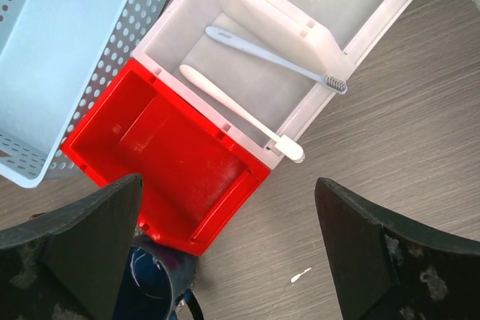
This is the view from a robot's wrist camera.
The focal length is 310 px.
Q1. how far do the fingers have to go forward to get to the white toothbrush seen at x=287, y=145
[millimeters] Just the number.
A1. 110

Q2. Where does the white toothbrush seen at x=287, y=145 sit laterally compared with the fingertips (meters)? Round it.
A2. 0.06 to the right

